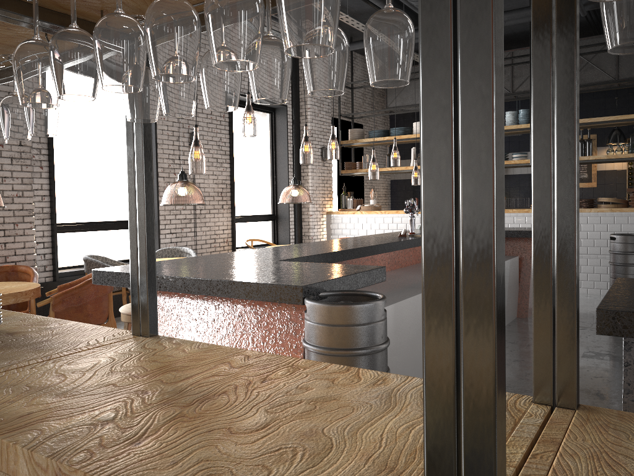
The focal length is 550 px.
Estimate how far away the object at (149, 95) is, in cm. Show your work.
Edge pixels: (147, 43), (141, 122)
True size ≈ 21.1 cm
Size in pixels = √((147 − 141)² + (122 − 43)²) = 79 px
Distance = focal length × true size / size in pixels = 550 × 21.1 / 79 = 146.9 cm
